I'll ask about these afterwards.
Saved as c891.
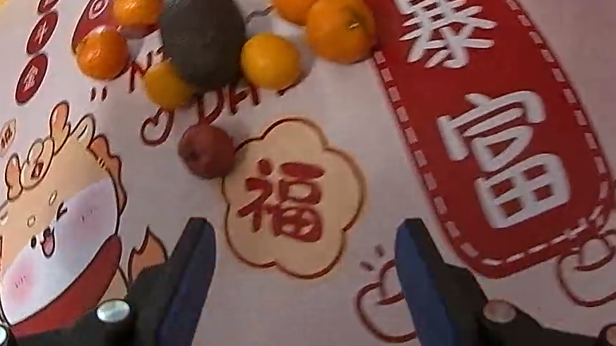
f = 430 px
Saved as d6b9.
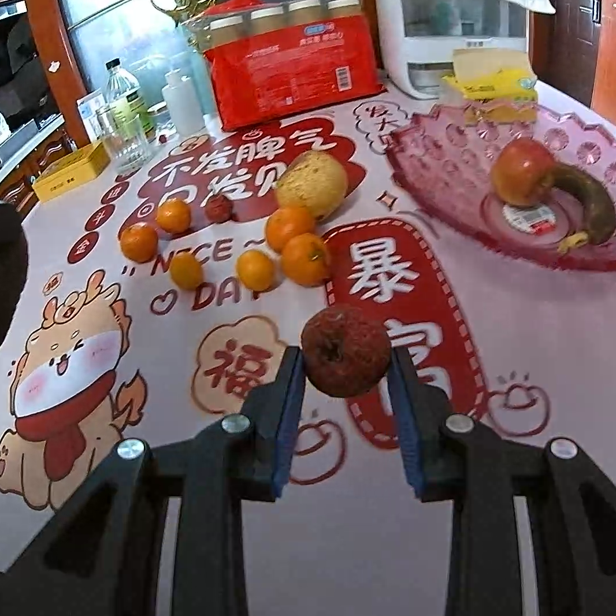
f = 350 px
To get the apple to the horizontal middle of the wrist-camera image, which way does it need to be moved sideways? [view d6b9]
left
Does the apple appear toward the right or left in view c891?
left
